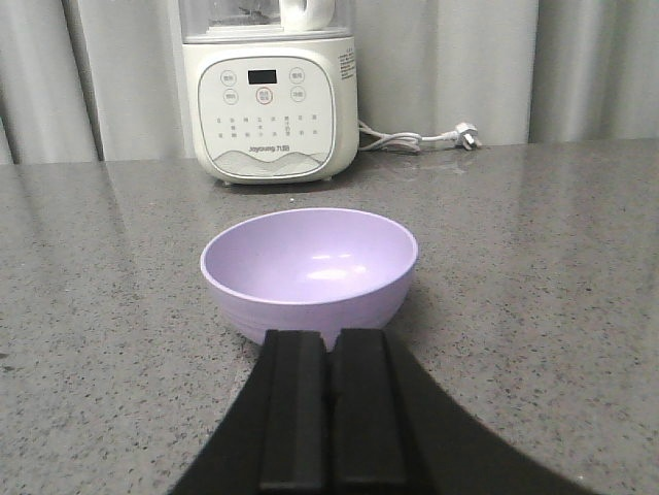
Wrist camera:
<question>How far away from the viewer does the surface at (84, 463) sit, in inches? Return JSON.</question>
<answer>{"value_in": 9.7}</answer>
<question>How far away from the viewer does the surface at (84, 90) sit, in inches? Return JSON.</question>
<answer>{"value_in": 29.7}</answer>
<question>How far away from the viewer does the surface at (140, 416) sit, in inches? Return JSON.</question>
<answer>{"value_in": 10.8}</answer>
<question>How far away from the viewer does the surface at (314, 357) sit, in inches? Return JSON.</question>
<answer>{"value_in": 3.9}</answer>
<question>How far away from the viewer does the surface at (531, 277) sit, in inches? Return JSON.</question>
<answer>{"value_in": 15.3}</answer>
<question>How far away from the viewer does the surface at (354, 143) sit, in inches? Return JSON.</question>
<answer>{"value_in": 24.3}</answer>
